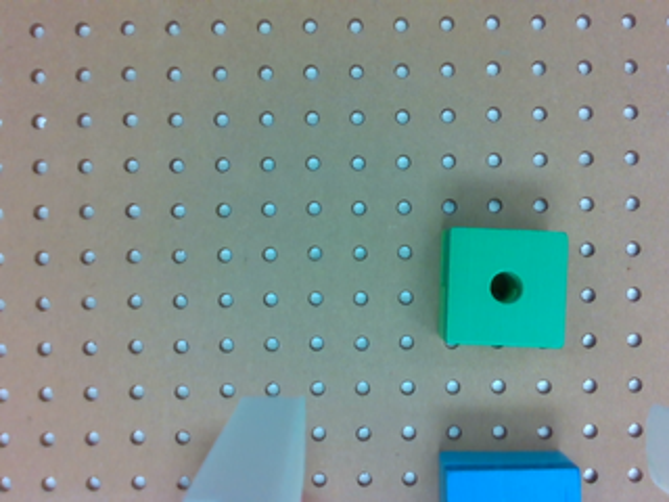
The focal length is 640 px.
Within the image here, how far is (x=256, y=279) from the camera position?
0.360 metres

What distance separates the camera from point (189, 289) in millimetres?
360

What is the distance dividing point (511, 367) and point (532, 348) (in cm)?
1.6

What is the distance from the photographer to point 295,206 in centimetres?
35.9

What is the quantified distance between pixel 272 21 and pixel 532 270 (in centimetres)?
19.6

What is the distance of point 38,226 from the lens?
36.0 cm

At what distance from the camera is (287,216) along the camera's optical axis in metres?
0.359

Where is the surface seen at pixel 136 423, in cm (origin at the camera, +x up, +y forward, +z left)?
(-9.7, 36.1, 11.1)

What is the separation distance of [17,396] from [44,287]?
0.063m

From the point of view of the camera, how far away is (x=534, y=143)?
360 mm

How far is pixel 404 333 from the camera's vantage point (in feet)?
1.180

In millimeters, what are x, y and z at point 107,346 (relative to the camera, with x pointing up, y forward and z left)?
(-54, 361, 128)

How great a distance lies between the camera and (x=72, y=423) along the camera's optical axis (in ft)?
1.185

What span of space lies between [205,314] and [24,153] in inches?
5.31

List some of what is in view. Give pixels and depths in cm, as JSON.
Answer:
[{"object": "blue block", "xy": [509, 477], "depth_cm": 33.0}, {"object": "green block", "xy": [504, 287], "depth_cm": 35.2}]
